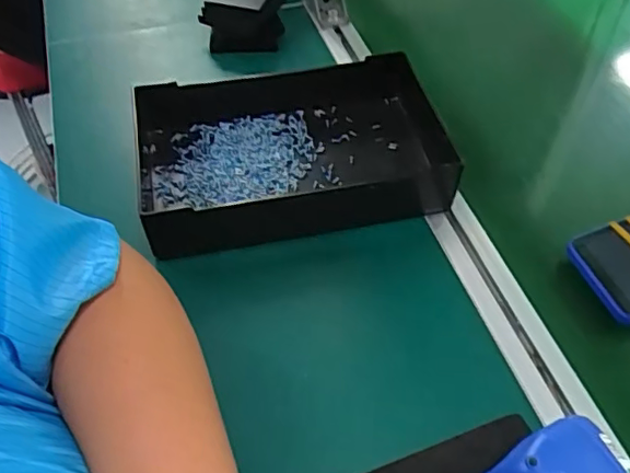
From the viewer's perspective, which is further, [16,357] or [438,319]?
[438,319]

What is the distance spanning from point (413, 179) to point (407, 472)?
222 mm

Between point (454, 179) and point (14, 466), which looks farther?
point (454, 179)

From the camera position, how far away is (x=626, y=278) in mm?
486

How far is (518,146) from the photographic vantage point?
5.227 ft

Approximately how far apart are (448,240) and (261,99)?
215 mm

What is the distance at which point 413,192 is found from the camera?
508 mm

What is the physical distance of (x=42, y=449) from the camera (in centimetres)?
29.5

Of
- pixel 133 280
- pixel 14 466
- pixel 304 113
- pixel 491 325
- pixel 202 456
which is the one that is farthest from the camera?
pixel 304 113

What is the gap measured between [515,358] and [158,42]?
51.2 cm

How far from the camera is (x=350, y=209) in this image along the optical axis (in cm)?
50.5

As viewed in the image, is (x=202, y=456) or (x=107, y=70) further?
(x=107, y=70)

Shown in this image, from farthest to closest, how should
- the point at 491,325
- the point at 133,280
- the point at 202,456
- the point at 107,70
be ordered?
the point at 107,70 → the point at 491,325 → the point at 133,280 → the point at 202,456

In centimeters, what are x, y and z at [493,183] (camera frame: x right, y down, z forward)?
(37.6, -11.1, 132.2)

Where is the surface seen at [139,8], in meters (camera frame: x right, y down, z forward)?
(-0.214, -0.278, 0.771)

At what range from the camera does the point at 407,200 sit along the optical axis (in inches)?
20.29

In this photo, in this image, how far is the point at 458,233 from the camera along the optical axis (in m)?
0.537

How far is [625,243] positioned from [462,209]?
5.18 inches

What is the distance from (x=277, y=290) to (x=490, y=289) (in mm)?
167

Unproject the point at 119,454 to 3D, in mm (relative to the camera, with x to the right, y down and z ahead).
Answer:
(-91, 101, 293)

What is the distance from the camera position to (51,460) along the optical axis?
11.62 inches

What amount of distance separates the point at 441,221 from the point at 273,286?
0.154 metres

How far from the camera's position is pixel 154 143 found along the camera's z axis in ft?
1.892
